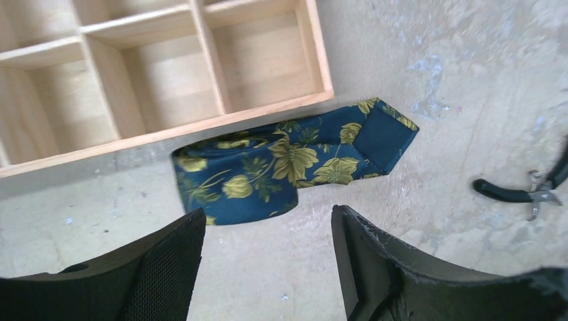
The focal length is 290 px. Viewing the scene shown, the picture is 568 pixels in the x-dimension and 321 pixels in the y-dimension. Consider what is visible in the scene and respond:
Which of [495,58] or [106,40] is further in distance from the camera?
[495,58]

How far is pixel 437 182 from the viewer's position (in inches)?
10.84

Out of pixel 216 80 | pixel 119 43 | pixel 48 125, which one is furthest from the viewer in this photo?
pixel 48 125

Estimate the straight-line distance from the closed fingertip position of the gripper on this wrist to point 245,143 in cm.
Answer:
8.0

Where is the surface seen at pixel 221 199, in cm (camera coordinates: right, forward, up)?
(-4.7, 20.4, -2.6)

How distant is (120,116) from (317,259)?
0.21m

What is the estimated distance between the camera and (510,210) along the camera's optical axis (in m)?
0.29

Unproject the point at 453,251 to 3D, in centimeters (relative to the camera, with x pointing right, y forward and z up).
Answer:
(16.8, 28.9, -8.9)

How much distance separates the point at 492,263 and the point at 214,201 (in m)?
0.29

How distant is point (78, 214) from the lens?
256 mm

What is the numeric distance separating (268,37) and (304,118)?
0.07 m

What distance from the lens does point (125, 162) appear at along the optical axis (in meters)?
0.25

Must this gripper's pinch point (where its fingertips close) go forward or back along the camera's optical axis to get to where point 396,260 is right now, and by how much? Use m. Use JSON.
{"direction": "back", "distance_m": 0.068}

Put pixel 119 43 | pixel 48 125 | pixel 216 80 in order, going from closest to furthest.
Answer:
pixel 216 80
pixel 119 43
pixel 48 125

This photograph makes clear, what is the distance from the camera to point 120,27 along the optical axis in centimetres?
18.9

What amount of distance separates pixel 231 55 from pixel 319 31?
0.277 feet

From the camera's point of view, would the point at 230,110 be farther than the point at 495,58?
No

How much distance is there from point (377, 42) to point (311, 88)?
70 millimetres

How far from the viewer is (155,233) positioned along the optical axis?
107 mm

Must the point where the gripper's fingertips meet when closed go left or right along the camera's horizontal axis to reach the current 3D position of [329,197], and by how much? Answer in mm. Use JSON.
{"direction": "right", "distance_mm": 46}

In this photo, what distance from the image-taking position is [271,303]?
28.6 centimetres

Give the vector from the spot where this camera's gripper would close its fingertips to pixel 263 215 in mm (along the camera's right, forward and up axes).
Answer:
(-10, 56, -12)

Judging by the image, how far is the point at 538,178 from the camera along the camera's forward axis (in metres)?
0.28

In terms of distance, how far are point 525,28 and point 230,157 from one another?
284 millimetres

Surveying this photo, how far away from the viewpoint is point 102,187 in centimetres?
25.4

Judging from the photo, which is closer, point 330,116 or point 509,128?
point 330,116

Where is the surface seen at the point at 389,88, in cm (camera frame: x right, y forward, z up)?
(9.0, 25.7, 6.7)
